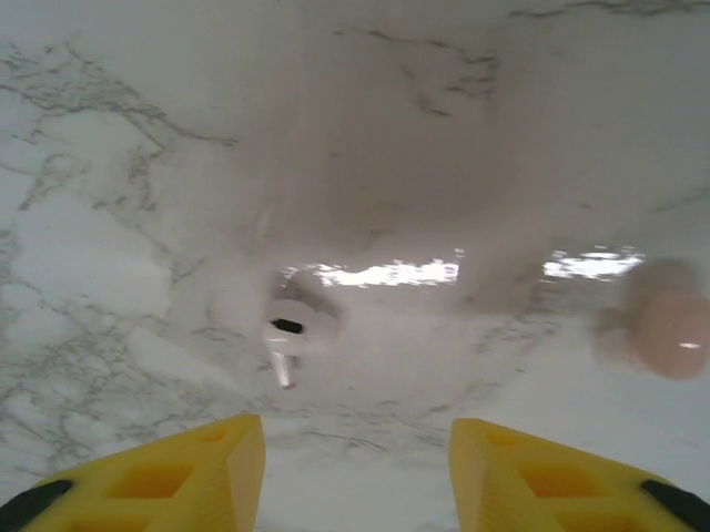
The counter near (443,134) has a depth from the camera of 97 mm.
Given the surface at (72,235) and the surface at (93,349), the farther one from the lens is the surface at (93,349).
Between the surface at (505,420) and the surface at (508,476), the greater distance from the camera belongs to the surface at (505,420).
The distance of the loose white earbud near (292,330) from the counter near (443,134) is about 62 mm.
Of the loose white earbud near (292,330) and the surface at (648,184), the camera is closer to the surface at (648,184).
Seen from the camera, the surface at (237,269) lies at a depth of 127 mm.
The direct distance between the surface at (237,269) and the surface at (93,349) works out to 75 mm.
